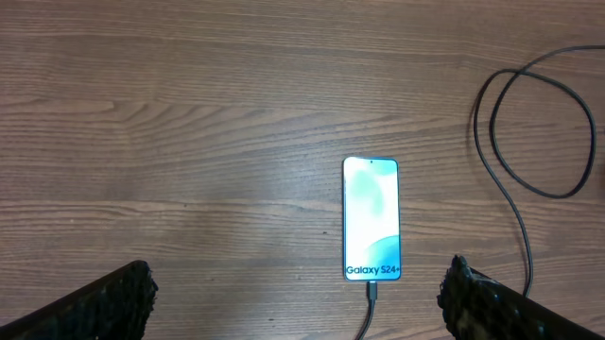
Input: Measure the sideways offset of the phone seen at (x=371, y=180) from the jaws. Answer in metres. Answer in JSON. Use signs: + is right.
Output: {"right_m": 0.090}
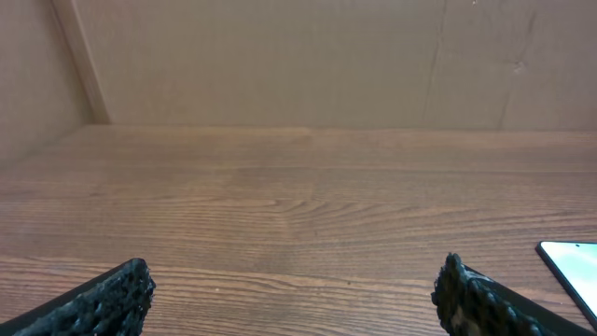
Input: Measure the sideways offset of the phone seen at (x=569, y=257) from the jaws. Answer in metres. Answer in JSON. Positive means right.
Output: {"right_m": 0.273}
